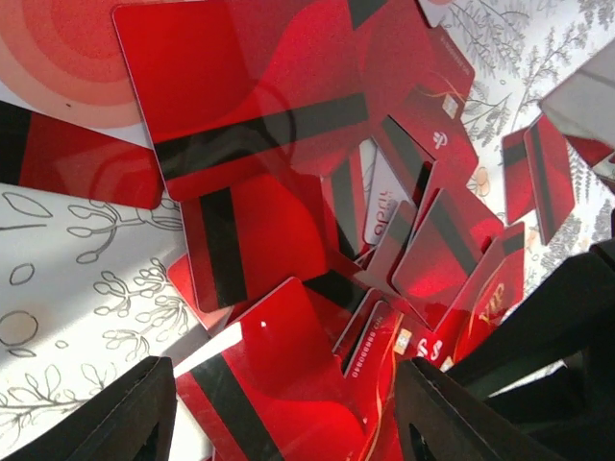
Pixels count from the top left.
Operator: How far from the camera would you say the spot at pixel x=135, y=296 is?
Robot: Around 4.6 inches
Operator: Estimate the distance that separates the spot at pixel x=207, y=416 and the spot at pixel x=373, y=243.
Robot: Around 3.7 inches
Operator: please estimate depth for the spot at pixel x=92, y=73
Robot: Around 4.1 inches
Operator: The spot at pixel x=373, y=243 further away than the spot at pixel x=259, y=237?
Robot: Yep
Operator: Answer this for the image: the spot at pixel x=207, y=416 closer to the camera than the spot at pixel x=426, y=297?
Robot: Yep
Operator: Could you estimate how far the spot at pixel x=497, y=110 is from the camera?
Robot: Around 9.3 inches
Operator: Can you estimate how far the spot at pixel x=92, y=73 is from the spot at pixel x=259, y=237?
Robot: Around 2.7 inches
